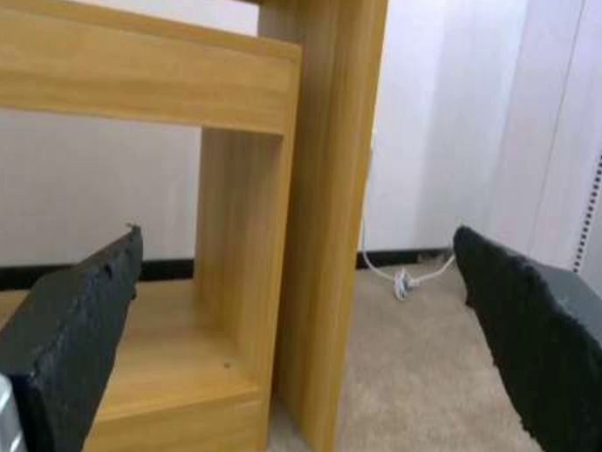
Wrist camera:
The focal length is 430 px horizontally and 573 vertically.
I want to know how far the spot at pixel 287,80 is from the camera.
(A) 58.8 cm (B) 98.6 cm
(A) 58.8 cm
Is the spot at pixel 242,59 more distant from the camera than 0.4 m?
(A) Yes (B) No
(A) Yes
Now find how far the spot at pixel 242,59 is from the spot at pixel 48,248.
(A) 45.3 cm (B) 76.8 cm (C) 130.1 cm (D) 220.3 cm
(B) 76.8 cm
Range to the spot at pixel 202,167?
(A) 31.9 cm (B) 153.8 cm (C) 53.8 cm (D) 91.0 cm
(D) 91.0 cm
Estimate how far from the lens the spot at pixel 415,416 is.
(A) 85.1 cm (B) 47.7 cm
(A) 85.1 cm
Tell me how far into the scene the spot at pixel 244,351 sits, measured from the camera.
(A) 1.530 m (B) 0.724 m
(B) 0.724 m
